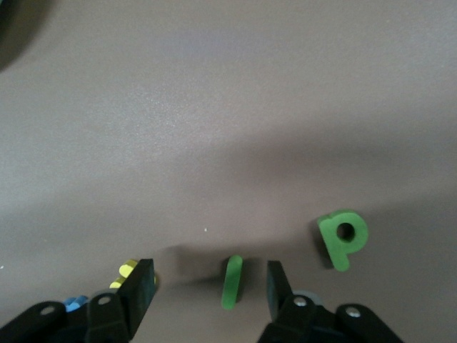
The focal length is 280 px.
For alignment with the green looped letter at column 340, row 246, would you move the gripper left or right?
Right
Which one, up or down in the camera frame, makes the tool point straight at the green looped letter at column 340, row 246?
Up
